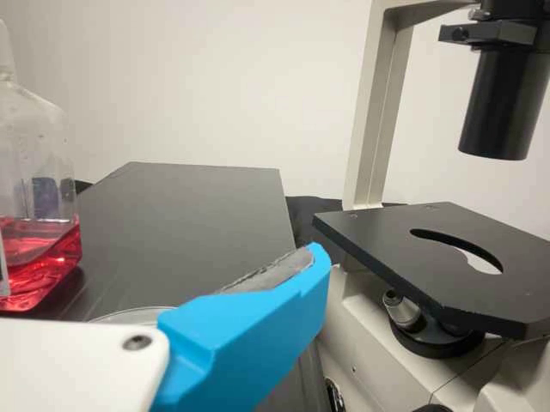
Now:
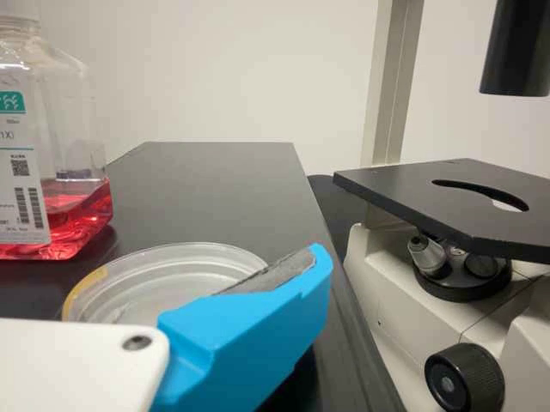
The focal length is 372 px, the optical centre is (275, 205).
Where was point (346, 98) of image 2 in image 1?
[336, 123]
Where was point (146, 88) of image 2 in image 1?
[136, 102]
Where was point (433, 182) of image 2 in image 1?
[411, 232]
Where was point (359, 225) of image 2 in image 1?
[338, 266]
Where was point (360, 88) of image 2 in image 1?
[350, 114]
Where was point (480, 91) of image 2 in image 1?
[459, 149]
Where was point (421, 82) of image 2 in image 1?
[409, 112]
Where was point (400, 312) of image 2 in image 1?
[374, 362]
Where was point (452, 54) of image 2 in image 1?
[440, 87]
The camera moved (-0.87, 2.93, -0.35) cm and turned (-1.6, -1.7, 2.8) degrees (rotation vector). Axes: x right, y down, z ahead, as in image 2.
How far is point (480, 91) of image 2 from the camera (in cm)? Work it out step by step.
Match in image 1: (459, 149)
Lens distortion: small
Without the rotation = (459, 149) rotated by (1.6, 1.7, -2.8) degrees = (471, 128)
Disparity in y = 128 − 91 = 37 px
Pixels from centre = 128 − 205 = -77 px
Depth = (focal length × move down − pixels from centre × move ahead) / disparity = (372 × 2.93 − (-77) × (-0.35)) / 37 = (1089.96 − 26.95) / 37 = 1063.01 / 37 = 28.7 cm
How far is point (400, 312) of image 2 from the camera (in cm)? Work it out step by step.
Match in image 1: (374, 362)
Lens distortion: small
Without the rotation = (374, 362) rotated by (1.6, 1.7, -2.8) degrees = (392, 346)
Disparity in y = 346 − 312 = 34 px
Pixels from centre = 346 − 205 = 141 px
Depth = (focal length × move down − pixels from centre × move ahead) / disparity = (372 × 2.93 − 141 × (-0.35)) / 34 = (1089.96 − (-49.35)) / 34 = 1139.31 / 34 = 33.5 cm
